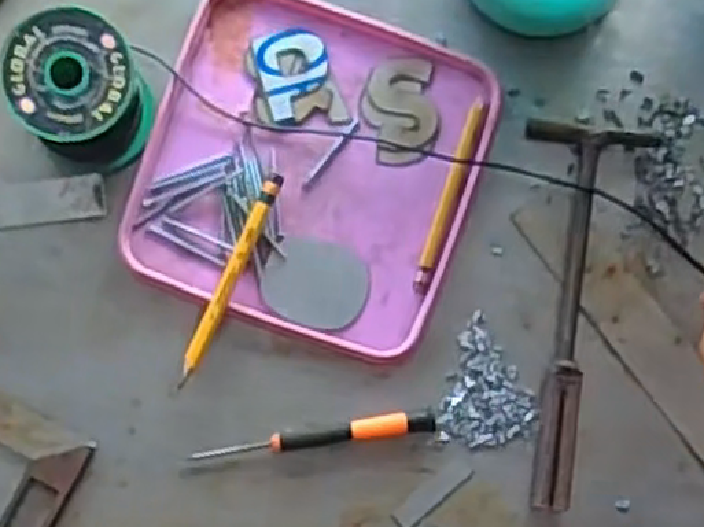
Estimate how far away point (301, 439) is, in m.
0.579
